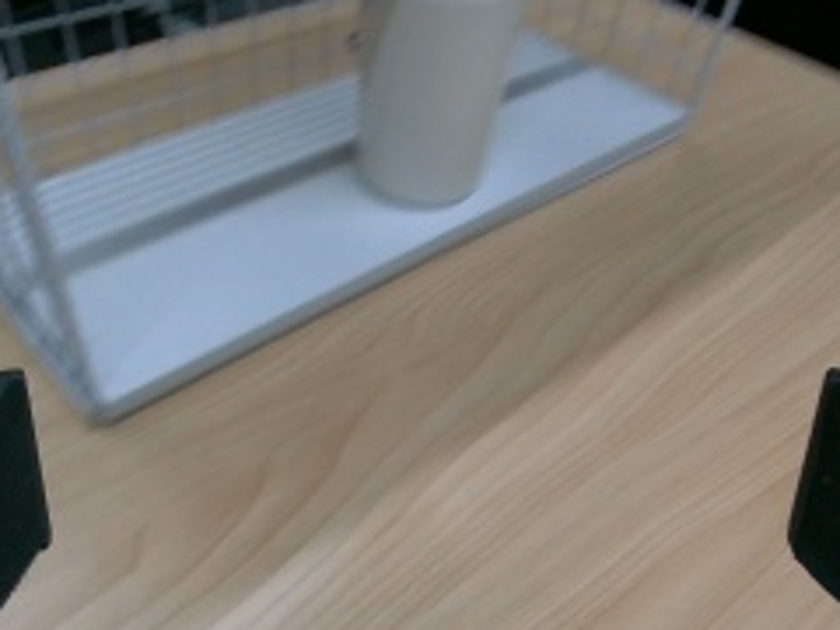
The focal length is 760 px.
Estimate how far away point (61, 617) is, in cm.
24.6
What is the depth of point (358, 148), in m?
0.41
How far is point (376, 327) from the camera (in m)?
0.34
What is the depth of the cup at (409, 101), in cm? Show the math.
Real size ≈ 6.5 cm
Edge pixels: (358, 101), (502, 101)
Apparent size = 502 - 358 = 144 px
Distance from the camera = focal length × real size / apparent size = 760 × 6.5 / 144 = 34.3 cm
